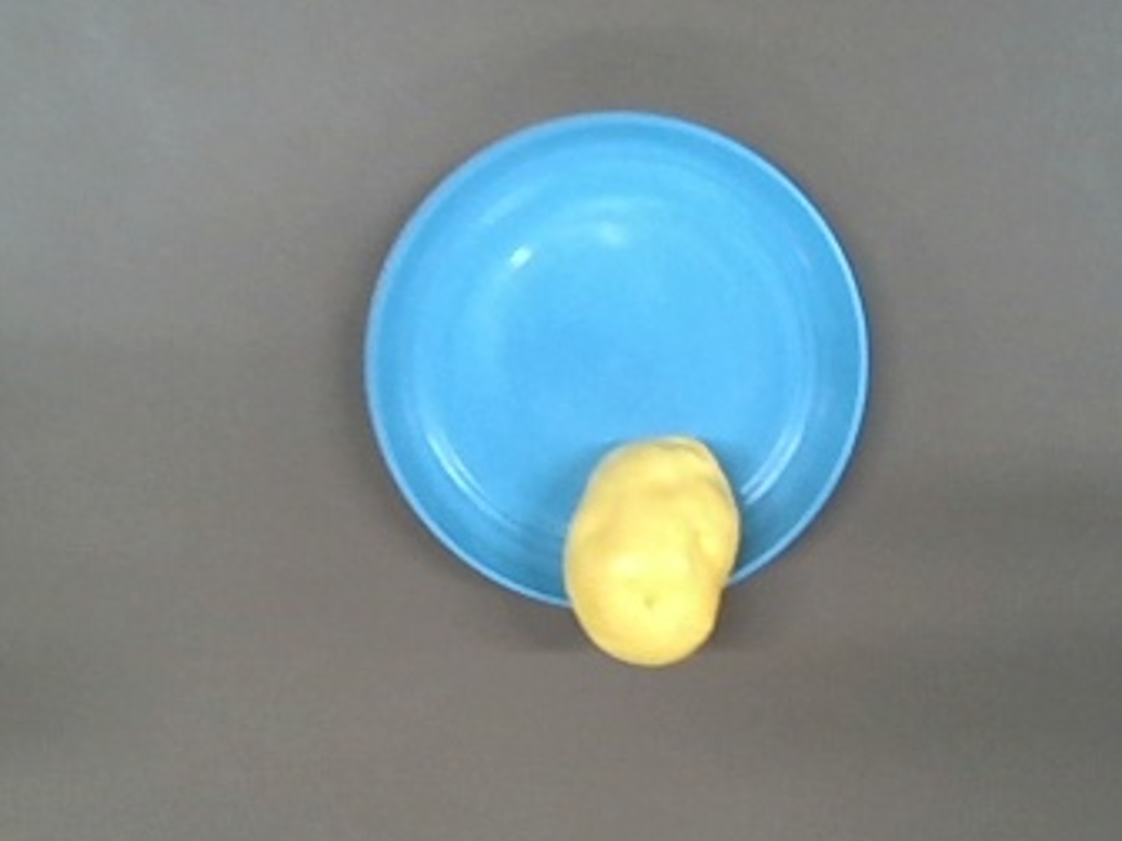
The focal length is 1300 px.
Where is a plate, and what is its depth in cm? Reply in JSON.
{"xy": [612, 282], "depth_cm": 53.1}
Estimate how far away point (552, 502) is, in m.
0.542
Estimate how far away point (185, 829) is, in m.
0.580
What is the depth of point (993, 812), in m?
0.562
